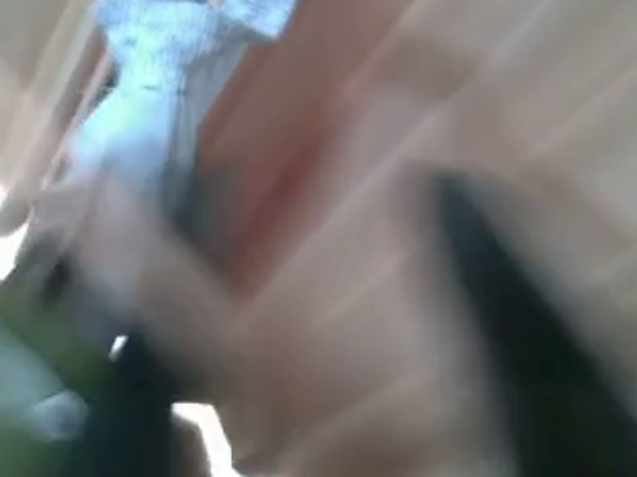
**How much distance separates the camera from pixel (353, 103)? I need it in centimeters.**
74.5 centimeters

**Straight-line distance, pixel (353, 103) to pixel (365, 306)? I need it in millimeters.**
283 millimeters

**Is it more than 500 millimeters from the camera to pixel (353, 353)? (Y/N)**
Y

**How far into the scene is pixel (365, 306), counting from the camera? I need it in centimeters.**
89.2 centimeters

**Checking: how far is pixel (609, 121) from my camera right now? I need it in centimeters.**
62.2 centimeters

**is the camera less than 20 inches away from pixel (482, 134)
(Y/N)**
N

